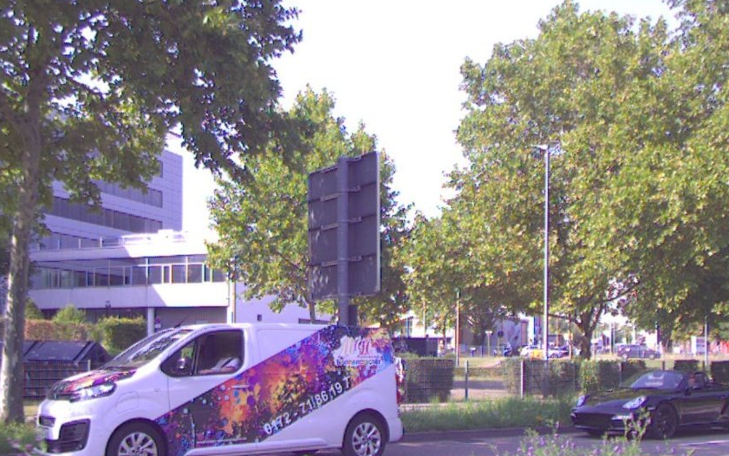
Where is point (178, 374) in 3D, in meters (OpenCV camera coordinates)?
(-2.26, 1.71, 10.13)

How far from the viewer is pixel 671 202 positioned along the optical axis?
25.1m

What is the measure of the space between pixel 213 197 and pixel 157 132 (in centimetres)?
2015

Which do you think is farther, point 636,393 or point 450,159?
point 450,159

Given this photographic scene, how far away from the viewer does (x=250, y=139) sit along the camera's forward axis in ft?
56.0

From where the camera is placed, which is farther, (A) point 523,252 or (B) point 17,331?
(A) point 523,252

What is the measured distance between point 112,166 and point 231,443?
29.6 feet

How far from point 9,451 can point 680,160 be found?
20093 mm

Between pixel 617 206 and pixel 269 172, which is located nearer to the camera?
pixel 617 206

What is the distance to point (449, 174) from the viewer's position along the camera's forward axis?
3513cm

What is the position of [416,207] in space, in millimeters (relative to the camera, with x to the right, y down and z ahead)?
(2090, -778, 35862)

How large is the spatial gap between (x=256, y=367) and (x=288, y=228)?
88.5 feet

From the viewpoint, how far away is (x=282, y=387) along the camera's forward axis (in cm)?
1088

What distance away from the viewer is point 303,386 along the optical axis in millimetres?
11144

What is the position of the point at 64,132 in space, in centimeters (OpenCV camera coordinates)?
(-527, -160, 1496)

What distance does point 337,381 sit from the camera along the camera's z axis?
11428mm

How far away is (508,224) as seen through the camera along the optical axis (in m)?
33.0

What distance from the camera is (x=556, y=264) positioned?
3368 cm

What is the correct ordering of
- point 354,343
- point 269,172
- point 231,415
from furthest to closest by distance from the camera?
point 269,172 → point 354,343 → point 231,415

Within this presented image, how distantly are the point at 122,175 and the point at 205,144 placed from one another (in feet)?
5.67

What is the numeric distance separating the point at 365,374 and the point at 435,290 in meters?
25.0

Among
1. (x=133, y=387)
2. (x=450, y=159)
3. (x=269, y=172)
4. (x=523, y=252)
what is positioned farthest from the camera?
(x=269, y=172)

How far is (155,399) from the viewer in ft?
32.4
